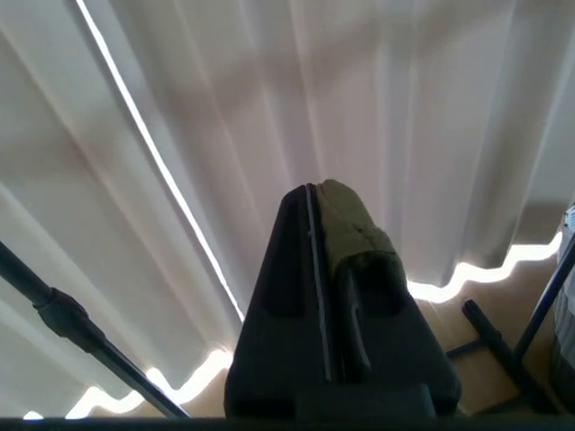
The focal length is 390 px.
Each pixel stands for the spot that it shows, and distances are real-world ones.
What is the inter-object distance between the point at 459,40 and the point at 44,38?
0.606 metres

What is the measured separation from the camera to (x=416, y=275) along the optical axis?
109.0 centimetres

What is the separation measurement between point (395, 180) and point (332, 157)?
160 millimetres

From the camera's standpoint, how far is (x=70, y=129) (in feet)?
1.924

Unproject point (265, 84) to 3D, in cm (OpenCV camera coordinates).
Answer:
(-3.4, -19.8, 58.2)

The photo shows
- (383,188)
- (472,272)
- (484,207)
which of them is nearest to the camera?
(383,188)

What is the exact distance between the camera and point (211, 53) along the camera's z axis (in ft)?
1.807

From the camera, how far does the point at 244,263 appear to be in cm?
84.8

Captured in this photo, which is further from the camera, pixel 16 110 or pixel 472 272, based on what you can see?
pixel 472 272

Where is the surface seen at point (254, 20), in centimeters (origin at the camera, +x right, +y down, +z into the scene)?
(-4.5, -26.6, 52.5)

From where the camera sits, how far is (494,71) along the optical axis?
0.668 meters

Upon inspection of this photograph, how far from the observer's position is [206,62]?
0.560m

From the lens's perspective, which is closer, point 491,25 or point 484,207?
point 491,25

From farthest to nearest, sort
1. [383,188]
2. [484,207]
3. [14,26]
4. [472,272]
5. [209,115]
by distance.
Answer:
[472,272], [484,207], [383,188], [209,115], [14,26]

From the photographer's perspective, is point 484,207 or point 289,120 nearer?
point 289,120

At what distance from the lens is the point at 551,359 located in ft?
2.992

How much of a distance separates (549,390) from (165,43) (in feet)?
3.639

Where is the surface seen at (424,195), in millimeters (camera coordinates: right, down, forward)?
(308, -45, 869)

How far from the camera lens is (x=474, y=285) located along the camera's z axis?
114.1cm

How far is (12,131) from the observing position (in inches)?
21.42

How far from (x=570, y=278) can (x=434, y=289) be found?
0.462 meters

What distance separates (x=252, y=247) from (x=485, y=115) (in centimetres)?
53.1

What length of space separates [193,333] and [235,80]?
0.691 m
